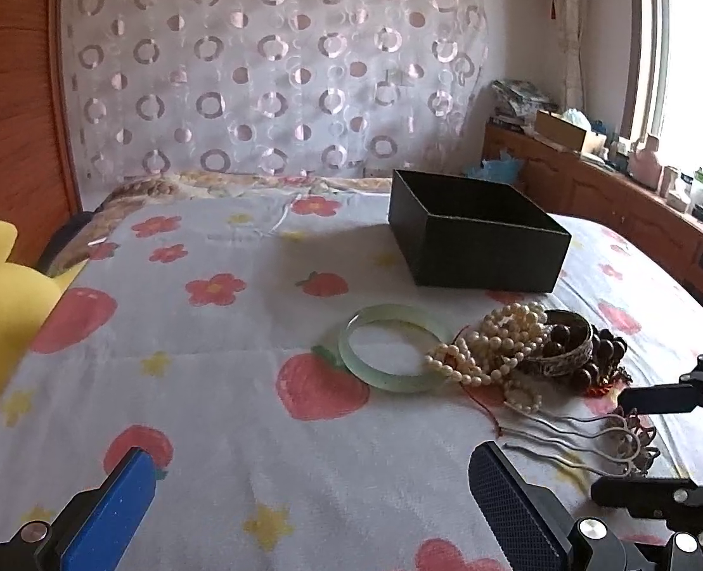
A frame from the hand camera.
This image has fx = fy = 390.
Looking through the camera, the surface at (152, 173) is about 186 centimeters away.
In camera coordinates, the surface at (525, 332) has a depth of 22 centimeters.
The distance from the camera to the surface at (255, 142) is 193 centimeters.
